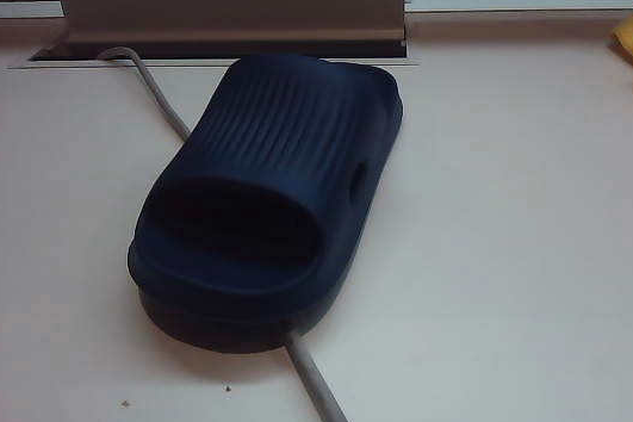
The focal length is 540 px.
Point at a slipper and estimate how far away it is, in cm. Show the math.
Position in the image: (253, 217)
Endpoints: (207, 347), (309, 58)
Apparent size = √((309 - 207)² + (347 - 58)²) = 306 px
Actual size ≈ 15.9 cm
Depth = focal length · actual size / apparent size = 540 · 15.9 / 306 = 28.1 cm
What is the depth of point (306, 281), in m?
0.239
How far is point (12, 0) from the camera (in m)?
0.619
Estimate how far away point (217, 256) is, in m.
0.254
